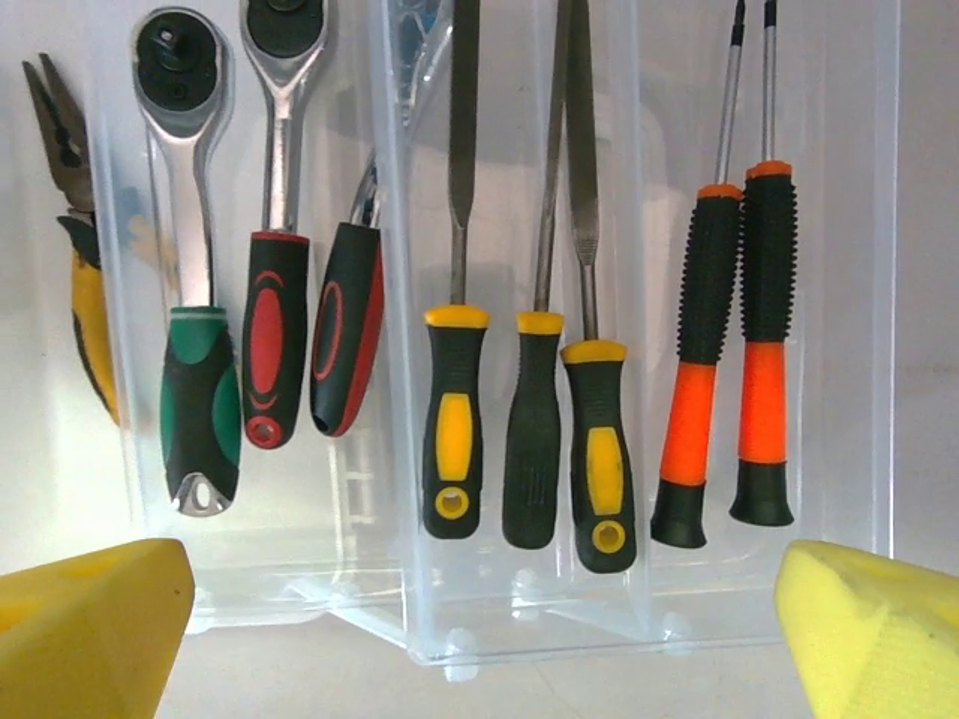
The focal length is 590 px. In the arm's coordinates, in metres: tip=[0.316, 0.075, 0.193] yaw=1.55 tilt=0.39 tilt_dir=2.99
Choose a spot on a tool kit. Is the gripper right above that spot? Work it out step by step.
Tool kit: at (477, 405)
Spot straight below the gripper: (472, 473)
Error right in the picture ≈ 0.002 m
Error up in the picture ≈ 0.017 m
Picture right, in the arm's axes = (cos(yaw), sin(yaw)) = (cos(1.55), sin(1.55)) = (0.021, 1.000)
Picture up, in the arm's axes = (-sin(yaw), cos(yaw)) = (-1.000, 0.021)
Move = error right * picture right + error up * picture up = 0.002 * (0.021, 1.000) + 0.017 * (-1.000, 0.021) = (-0.017, 0.002) m
New position = tip + move = (0.316, 0.075) + (-0.017, 0.002) = (0.299, 0.077) m
Distance to move = sqrt((-0.017)^2 + 0.002^2) = 0.017 m
Lined up (within 0.02 m)? 0.017 < 0.02, so yes
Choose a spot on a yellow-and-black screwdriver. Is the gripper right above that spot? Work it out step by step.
Yellow-and-black screwdriver: at (604, 513)
Spot straight below the gripper: (472, 473)
Error right in the picture ≈ 0.034 m
Error up in the picture ≈ -0.011 m
Picture right, in the arm's axes = (cos(yaw), sin(yaw)) = (cos(1.55), sin(1.55)) = (0.021, 1.000)
Picture up, in the arm's axes = (-sin(yaw), cos(yaw)) = (-1.000, 0.021)
Move = error right * picture right + error up * picture up = 0.034 * (0.021, 1.000) + (-0.011) * (-1.000, 0.021) = (0.012, 0.034) m
New position = tip + move = (0.316, 0.075) + (0.012, 0.034) = (0.328, 0.109) m
Distance to move = sqrt(0.012^2 + 0.034^2) = 0.036 m
Lined up (within 0.02 m)? 0.036 >= 0.02, so no
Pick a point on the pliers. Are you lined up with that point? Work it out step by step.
Pliers: at (57, 111)
Spot straight below the gripper: (472, 473)
Error right in the picture ≈ -0.175 m
Error up in the picture ≈ 0.127 m
Picture right, in the arm's axes = (cos(yaw), sin(yaw)) = (cos(1.55), sin(1.55)) = (0.021, 1.000)
Picture up, in the arm's axes = (-sin(yaw), cos(yaw)) = (-1.000, 0.021)
Move = error right * picture right + error up * picture up = -0.175 * (0.021, 1.000) + 0.127 * (-1.000, 0.021) = (-0.131, -0.172) m
New position = tip + move = (0.316, 0.075) + (-0.131, -0.172) = (0.185, -0.097) m
Distance to move = sqrt((-0.131)^2 + (-0.172)^2) = 0.216 m
Lined up (within 0.02 m)? 0.216 >= 0.02, so no
